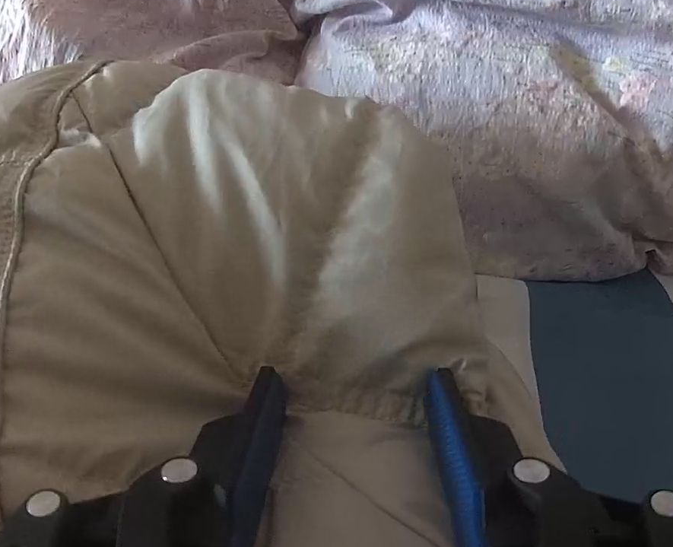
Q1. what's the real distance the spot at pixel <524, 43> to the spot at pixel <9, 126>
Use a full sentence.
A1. Measured in 3D, the distance from the spot at pixel <524, 43> to the spot at pixel <9, 126> is 230 millimetres.

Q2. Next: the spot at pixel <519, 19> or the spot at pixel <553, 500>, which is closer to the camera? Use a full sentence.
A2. In this photo, of the spot at pixel <519, 19> and the spot at pixel <553, 500>, the one closer to the camera is the spot at pixel <553, 500>.

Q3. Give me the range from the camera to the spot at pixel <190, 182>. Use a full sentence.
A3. In this image, the depth of the spot at pixel <190, 182> is roughly 125 millimetres.

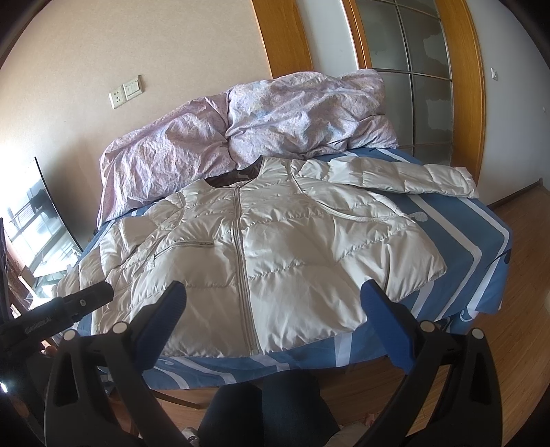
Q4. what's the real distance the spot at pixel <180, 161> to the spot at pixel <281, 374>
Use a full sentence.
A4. Measured in 3D, the distance from the spot at pixel <180, 161> to the spot at pixel <281, 374> is 662 millimetres.

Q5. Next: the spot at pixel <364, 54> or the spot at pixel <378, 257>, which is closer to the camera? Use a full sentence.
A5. In this photo, of the spot at pixel <364, 54> and the spot at pixel <378, 257>, the one closer to the camera is the spot at pixel <378, 257>.

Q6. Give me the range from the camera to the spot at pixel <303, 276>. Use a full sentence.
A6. In this image, the depth of the spot at pixel <303, 276> is roughly 246 millimetres.

